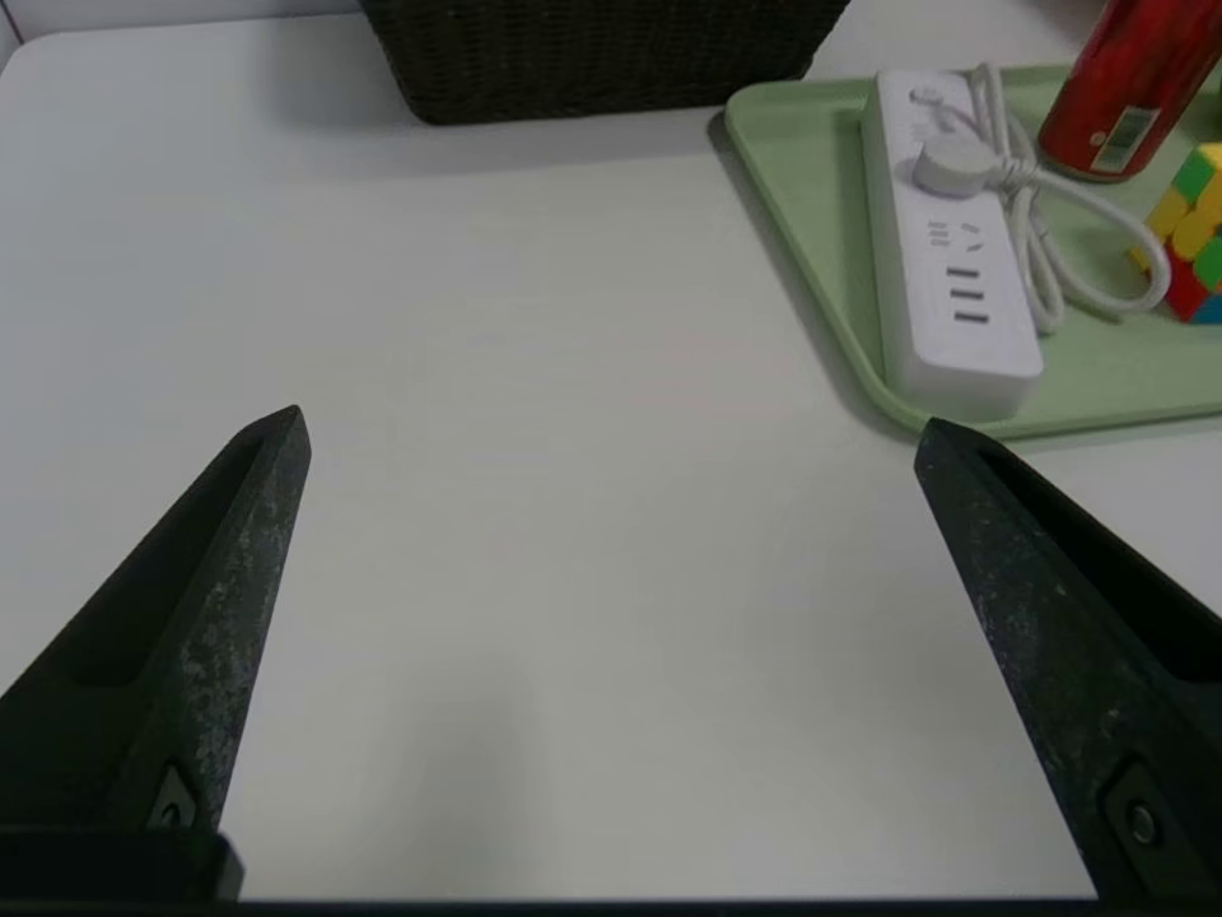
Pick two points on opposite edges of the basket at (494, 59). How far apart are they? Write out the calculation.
Actual size ~ 23.5 cm
Edges: (390, 62), (810, 62)
Size in pixels = 810 - 390 = 420 px
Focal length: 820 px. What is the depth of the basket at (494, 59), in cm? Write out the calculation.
Distance from the camera = focal length * actual size / size in pixels = 820 * 23.5 / 420 = 45.9 cm
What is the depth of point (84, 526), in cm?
30.1
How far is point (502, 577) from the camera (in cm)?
28.6
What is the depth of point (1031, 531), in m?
0.095
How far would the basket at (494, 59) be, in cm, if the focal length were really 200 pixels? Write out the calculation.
Distance from the camera = focal length * actual size / size in pixels = 200 * 23.5 / 420 = 11.2 cm
